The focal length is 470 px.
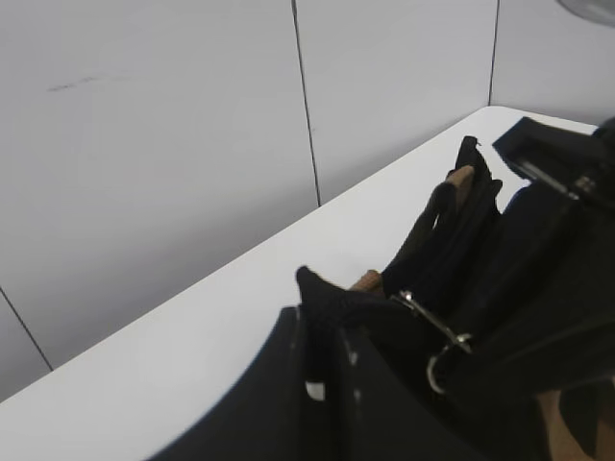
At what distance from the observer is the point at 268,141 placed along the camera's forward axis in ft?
1.871

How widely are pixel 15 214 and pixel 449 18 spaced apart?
0.589m

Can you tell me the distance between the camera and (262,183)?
1.938 ft

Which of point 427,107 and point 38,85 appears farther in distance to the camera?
point 427,107

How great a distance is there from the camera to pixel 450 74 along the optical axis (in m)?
0.715

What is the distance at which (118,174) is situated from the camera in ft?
1.570

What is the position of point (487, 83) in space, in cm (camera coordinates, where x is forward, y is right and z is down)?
(77.6, 29.0, -21.9)

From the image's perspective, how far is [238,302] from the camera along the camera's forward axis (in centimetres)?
48.4

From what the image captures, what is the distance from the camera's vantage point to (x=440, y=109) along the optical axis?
0.731 metres

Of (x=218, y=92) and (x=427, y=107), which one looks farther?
(x=427, y=107)

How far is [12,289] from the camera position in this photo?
1.545ft

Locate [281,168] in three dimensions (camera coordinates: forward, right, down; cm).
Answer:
(59.9, -3.7, -6.2)

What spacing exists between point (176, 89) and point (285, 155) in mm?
164

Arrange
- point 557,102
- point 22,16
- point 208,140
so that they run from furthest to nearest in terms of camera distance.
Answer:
point 557,102 → point 208,140 → point 22,16

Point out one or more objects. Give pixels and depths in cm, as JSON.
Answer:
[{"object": "grey panelled wall", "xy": [193, 126], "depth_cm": 50.5}]

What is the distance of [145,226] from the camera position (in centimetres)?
52.0

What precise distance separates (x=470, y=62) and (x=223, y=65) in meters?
0.418

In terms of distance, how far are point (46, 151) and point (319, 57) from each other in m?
0.313
